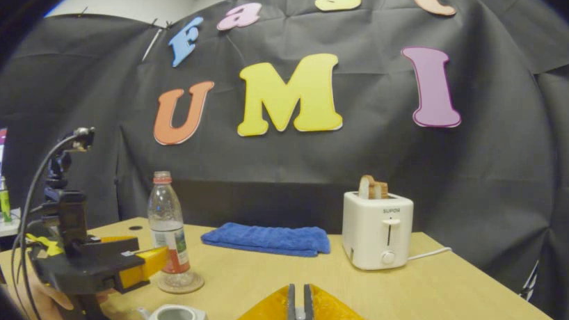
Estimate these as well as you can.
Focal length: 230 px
Q1. Tell me the distance from the viewpoint to the towel. In cm, please.
A1. 62.2 centimetres

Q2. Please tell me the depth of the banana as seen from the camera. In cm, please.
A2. can't see any banana

